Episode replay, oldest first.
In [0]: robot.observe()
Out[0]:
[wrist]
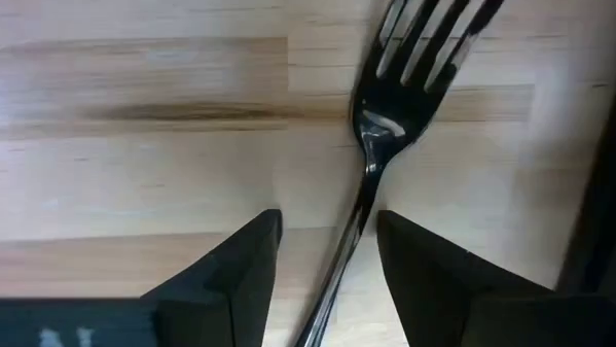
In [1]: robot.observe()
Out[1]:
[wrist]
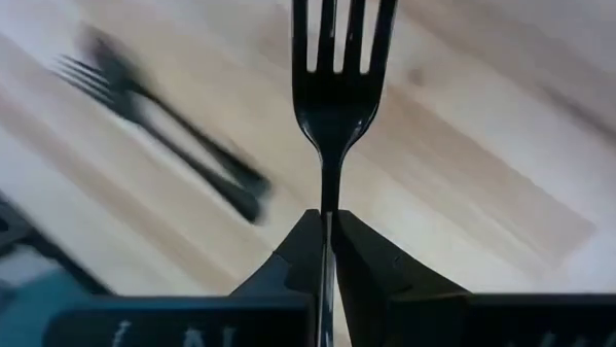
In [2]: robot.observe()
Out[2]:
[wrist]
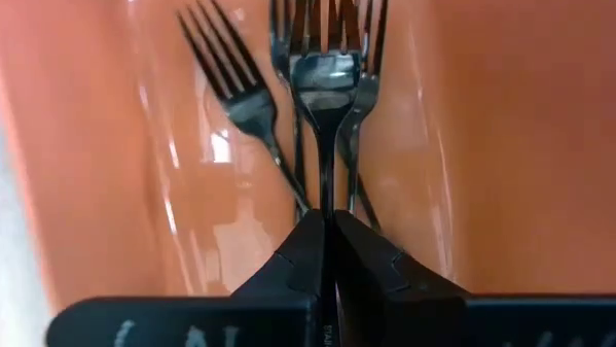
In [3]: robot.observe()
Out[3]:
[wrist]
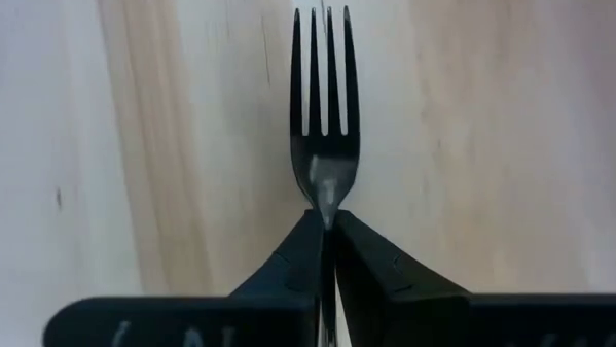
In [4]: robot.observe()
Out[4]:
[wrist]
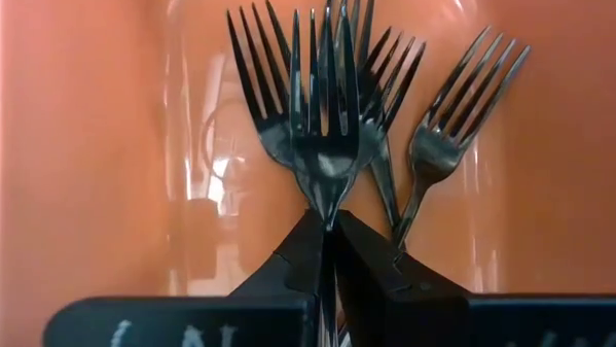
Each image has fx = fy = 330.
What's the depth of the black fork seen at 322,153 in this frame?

about 12.6cm

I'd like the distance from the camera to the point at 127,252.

about 11.4cm

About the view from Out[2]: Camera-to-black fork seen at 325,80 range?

about 11.7cm

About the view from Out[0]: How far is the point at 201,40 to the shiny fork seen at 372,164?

about 5.8cm

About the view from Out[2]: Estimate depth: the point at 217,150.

about 17.3cm

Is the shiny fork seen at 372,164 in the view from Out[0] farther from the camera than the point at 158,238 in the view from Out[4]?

no

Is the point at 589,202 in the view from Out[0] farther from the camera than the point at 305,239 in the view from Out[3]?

yes

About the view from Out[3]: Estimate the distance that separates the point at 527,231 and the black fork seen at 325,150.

about 8.1cm

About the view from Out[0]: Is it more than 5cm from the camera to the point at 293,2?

yes

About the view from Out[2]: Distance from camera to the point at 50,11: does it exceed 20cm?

no

